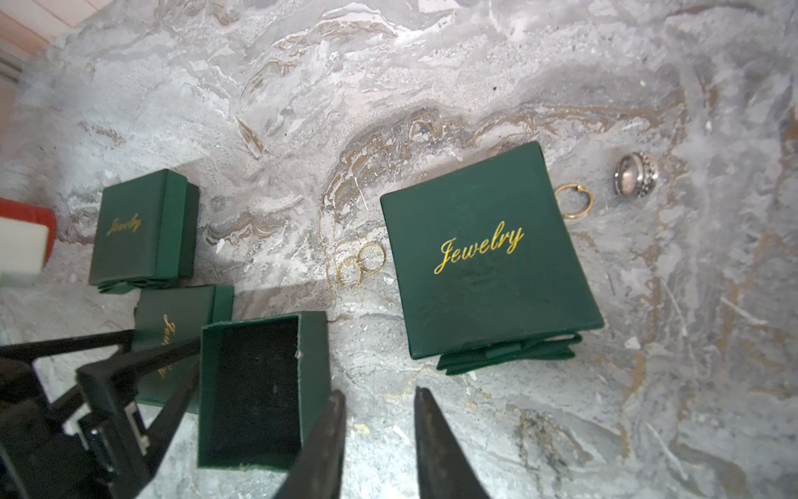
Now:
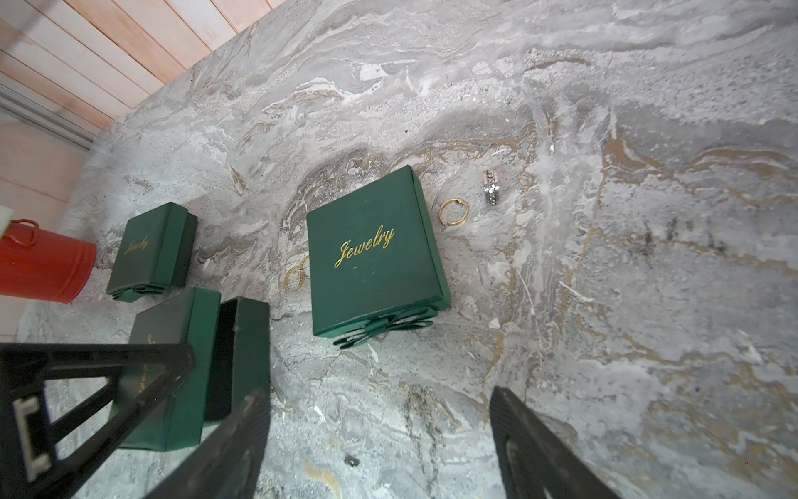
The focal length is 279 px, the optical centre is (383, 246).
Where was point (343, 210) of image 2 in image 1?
[438, 197]
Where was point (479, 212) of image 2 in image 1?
[606, 204]
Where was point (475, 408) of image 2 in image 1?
[610, 439]
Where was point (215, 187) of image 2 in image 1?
[218, 146]
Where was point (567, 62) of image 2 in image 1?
[730, 8]
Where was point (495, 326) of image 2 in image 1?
[634, 346]
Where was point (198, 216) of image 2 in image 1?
[199, 183]
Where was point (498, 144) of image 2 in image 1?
[630, 115]
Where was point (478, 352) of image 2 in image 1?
[612, 376]
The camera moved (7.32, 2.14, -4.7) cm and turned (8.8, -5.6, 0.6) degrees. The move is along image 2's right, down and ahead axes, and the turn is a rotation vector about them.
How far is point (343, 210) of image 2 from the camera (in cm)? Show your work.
Match in image 1: (438, 197)
Lens distortion: small
Without the rotation = (438, 197) rotated by (-8.8, 5.6, -0.6) degrees = (466, 239)
Parallax in x = 466 - 343 = 123 px
Pixels from centre = 466 - 383 = 83 px
Depth = (focal length · move right - pixels from centre · move ahead) / parallax = (279 · 7.32 - 83 · (-4.7)) / 123 = (2042.28 - (-390.1)) / 123 = 2432.38 / 123 = 19.8 cm
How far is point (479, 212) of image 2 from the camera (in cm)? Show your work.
Match in image 1: (606, 204)
Lens distortion: small
Without the rotation = (606, 204) rotated by (-8.8, 5.6, -0.6) degrees = (651, 243)
Parallax in x = 651 - 479 = 172 px
Pixels from centre = 651 - 383 = 268 px
Depth = (focal length · move right - pixels from centre · move ahead) / parallax = (279 · 7.32 - 268 · (-4.7)) / 172 = (2042.28 - (-1259.6)) / 172 = 3301.88 / 172 = 19.2 cm
